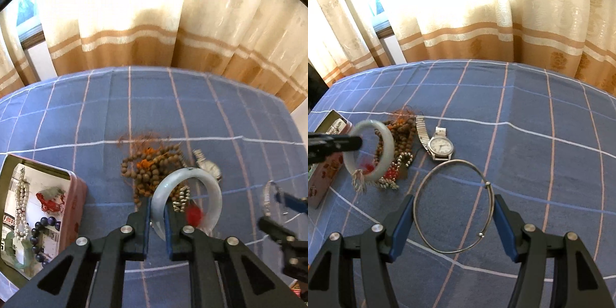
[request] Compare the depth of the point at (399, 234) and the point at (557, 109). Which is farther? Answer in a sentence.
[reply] Checking the point at (399, 234) against the point at (557, 109), the farther from the camera turns out to be the point at (557, 109).
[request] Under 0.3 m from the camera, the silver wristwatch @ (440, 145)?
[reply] Yes
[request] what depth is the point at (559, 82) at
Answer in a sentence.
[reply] The camera sees the point at (559, 82) at a depth of 0.252 m.
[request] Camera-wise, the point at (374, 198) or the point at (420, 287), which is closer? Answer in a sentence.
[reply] Comparing the point at (374, 198) and the point at (420, 287), the smaller distance from the camera belongs to the point at (420, 287).
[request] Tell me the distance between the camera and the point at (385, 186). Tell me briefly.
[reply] The camera depth at the point at (385, 186) is 0.197 m.
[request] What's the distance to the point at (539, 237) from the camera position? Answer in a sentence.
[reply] The estimated depth of the point at (539, 237) from the camera is 0.064 m.
